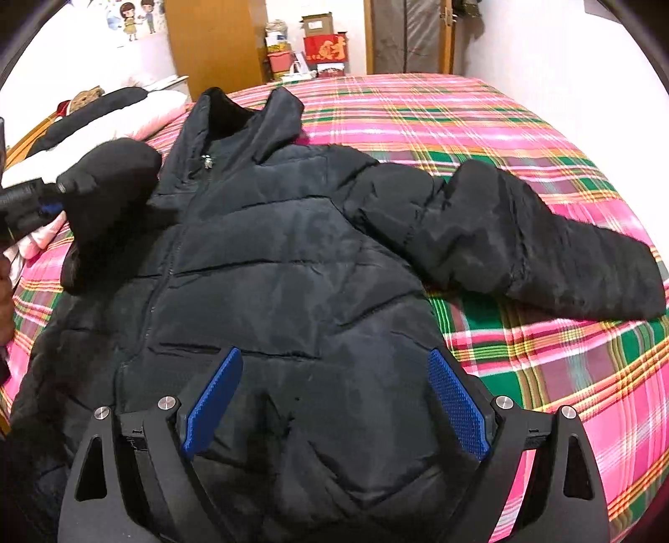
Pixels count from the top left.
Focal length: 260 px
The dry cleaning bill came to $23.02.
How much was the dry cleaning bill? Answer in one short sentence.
The dry cleaning bill was $23.02.
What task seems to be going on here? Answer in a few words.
Folding a jacket
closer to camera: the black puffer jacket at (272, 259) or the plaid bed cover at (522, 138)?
the black puffer jacket
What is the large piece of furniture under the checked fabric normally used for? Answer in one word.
Sleeping
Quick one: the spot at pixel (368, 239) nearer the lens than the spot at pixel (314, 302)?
no
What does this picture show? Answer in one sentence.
A black padded jacket is spread out on a bed with a colourful plaid cover, with black gripper jaws with blue pads in front and boxes in the background.
